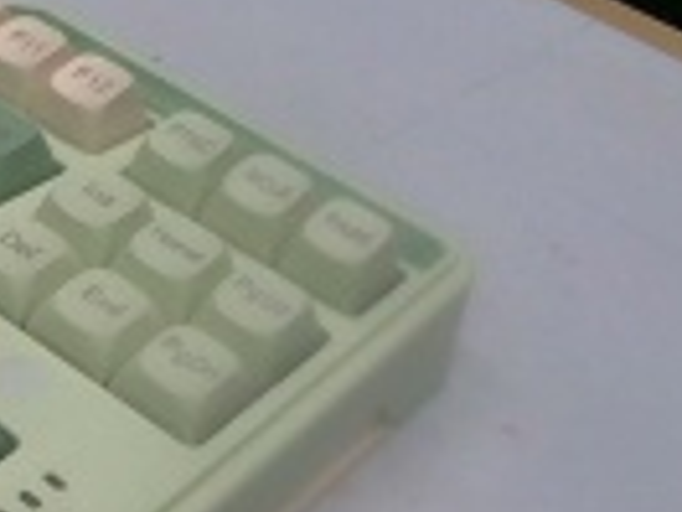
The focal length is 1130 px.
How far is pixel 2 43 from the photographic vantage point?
23.8 centimetres

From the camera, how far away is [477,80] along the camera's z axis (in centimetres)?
39.0

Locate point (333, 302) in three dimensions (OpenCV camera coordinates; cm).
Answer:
(-0.2, 0.9, 20.8)

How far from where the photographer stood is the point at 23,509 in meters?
0.16

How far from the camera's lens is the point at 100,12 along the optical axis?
0.35m

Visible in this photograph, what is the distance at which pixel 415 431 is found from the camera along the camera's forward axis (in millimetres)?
231

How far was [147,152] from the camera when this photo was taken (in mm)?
222

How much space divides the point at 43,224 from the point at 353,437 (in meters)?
0.07

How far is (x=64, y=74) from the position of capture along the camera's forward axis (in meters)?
0.23

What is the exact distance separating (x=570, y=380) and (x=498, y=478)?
4.3cm

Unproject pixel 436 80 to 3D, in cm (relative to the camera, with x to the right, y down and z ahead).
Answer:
(3.1, -5.7, 38.0)

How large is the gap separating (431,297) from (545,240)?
10.2 centimetres

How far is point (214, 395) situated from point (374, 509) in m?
0.05

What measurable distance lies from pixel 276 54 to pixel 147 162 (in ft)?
0.49

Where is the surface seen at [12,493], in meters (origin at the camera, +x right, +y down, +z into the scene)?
(-0.047, 0.034, 0.159)

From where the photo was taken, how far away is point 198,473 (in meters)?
0.17

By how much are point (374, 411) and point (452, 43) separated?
22.4cm

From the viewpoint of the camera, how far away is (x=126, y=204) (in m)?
0.20
